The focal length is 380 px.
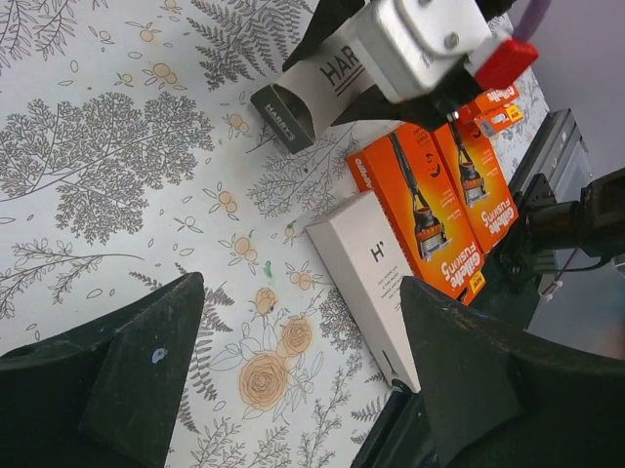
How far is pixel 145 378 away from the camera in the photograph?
0.320 ft

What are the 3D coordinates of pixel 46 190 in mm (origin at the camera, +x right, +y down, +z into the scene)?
(-145, -26, 213)

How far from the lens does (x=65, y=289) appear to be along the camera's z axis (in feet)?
0.699

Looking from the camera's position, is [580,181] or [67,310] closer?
[67,310]

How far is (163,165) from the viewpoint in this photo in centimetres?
25.3

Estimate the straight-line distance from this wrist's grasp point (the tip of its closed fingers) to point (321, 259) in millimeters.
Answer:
171

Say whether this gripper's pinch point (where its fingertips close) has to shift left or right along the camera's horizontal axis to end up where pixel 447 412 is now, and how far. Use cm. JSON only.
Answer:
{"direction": "right", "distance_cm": 4.0}

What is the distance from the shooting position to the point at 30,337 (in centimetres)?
20.1

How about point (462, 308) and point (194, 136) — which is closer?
point (462, 308)

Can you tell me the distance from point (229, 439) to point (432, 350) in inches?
7.77

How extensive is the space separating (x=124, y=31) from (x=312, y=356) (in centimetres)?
26.6

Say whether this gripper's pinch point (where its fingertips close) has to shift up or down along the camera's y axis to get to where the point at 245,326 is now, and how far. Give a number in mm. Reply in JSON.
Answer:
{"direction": "down", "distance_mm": 45}

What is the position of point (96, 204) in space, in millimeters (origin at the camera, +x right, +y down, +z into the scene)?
(-124, -20, 227)

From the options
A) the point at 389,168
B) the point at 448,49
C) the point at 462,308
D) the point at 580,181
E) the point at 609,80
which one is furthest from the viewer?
the point at 580,181

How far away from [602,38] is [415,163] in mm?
464

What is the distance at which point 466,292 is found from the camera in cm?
40.6

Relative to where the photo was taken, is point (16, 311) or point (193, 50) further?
point (193, 50)

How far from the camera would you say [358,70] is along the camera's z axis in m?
0.293

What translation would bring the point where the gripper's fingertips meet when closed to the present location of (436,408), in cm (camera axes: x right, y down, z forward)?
(3.9, 3.2, -3.9)

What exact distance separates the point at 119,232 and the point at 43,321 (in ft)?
0.206

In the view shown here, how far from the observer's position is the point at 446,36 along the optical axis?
0.149 metres

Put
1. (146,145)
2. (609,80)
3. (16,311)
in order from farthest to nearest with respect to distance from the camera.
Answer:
(609,80)
(146,145)
(16,311)

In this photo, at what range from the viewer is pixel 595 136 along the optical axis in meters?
0.675

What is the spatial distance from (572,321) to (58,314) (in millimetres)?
677

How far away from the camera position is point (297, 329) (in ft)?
0.977

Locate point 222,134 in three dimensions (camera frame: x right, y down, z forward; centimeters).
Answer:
(-6.0, -7.6, 28.0)

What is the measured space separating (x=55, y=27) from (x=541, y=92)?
2.395 feet
